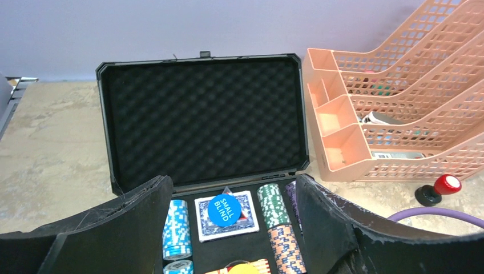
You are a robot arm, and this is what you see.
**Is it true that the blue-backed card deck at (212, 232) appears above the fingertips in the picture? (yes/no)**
No

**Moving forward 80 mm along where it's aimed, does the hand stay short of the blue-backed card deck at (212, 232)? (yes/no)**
No

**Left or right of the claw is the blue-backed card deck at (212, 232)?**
Left

